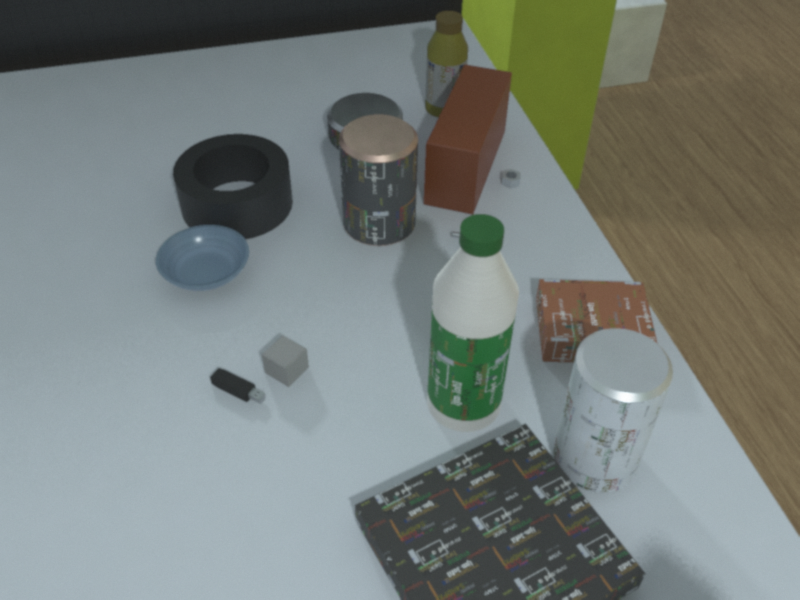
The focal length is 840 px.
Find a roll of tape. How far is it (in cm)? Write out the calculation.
Pixel: (230, 167)
Edges: (177, 193), (290, 181)
Size in pixels = √((290 − 177)² + (193 − 181)²) = 114 px
Real size ≈ 11.1 cm
Distance = focal length × real size / size in pixels = 840 × 11.1 / 114 = 81.8 cm
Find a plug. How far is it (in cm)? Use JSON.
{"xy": [236, 386], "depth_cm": 69.9}
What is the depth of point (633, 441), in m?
0.594
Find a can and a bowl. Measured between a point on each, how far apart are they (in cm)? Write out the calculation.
Can: pixel (611, 408), depth ≈ 56.8 cm
Bowl: pixel (202, 257), depth ≈ 81.8 cm
Gap in the image plane ≈ 35.4 cm
Depth gap = 81.8 − 56.8 = 25.0 cm
Straight-line distance = √(gap in the image plane² + depth gap²) = √(35.4² + 25.0²) = 43.3 cm
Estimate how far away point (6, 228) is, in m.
0.851
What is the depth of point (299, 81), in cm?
104.8
